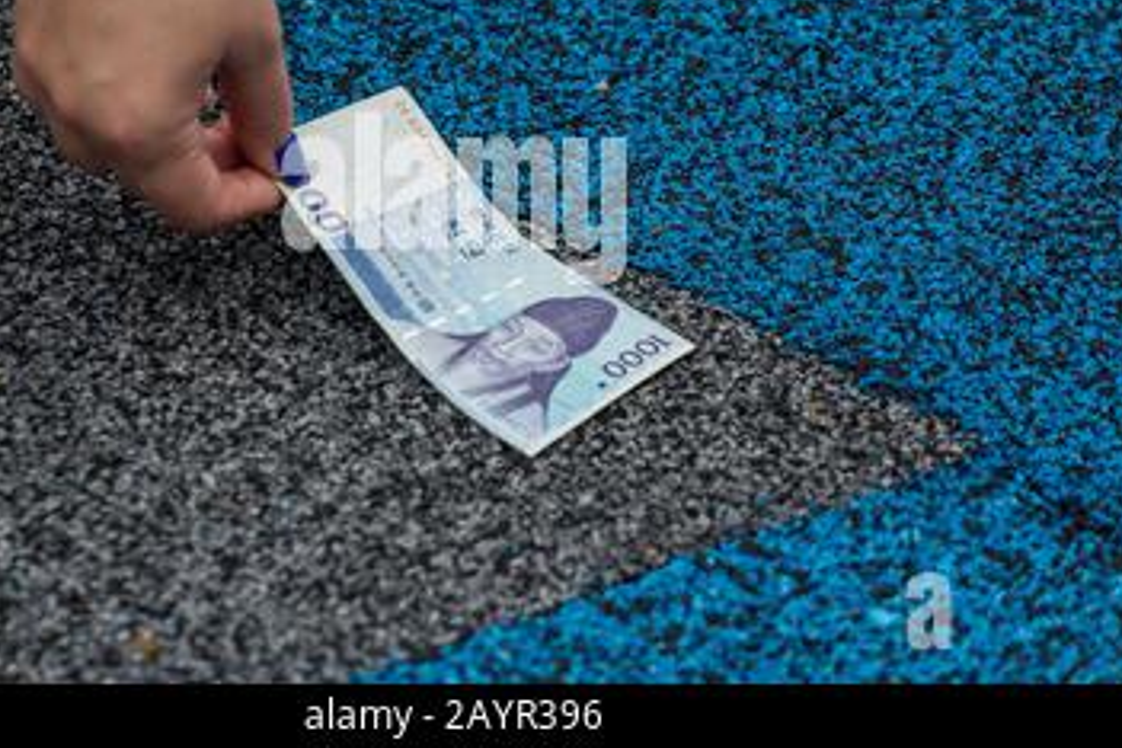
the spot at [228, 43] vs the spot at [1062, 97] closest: The spot at [228, 43]
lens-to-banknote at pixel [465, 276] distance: 805 millimeters
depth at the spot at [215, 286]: 799 millimeters
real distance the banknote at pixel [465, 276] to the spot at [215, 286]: 70 millimeters
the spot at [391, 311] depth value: 790 millimeters
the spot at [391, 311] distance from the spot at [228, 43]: 115 millimeters
